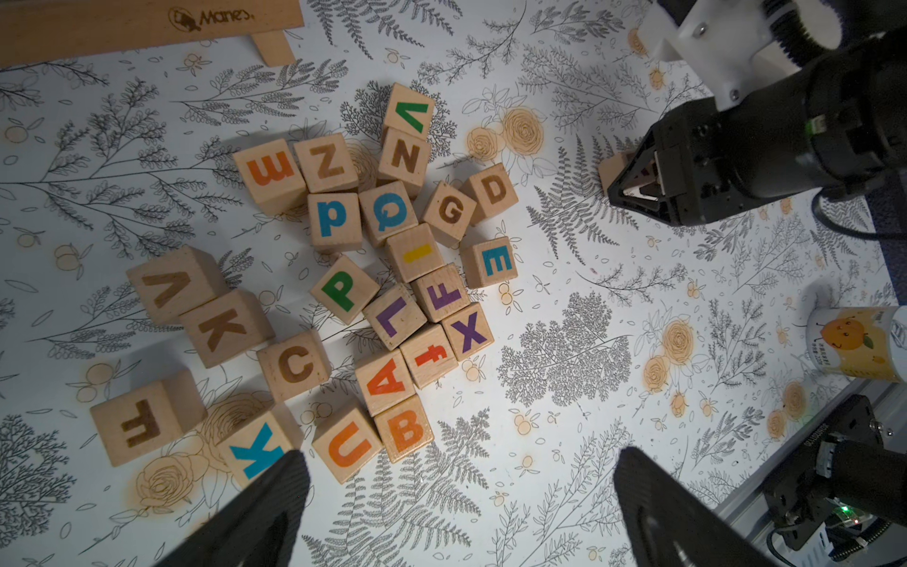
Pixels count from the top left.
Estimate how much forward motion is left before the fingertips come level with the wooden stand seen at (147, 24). 129 mm
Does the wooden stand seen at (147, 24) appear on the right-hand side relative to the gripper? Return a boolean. false
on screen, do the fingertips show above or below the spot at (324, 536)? above
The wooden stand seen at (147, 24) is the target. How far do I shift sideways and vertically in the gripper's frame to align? left: 151 mm, up: 123 mm
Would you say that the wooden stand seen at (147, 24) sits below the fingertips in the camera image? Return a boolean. false
